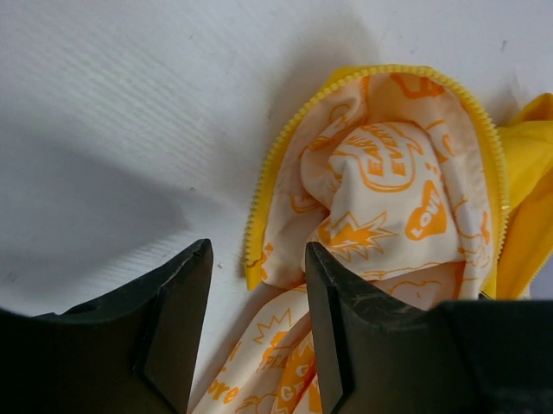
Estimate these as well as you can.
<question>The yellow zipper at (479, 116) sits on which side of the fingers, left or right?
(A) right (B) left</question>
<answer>A</answer>
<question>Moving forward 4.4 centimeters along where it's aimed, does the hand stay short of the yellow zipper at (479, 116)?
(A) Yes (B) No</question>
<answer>A</answer>
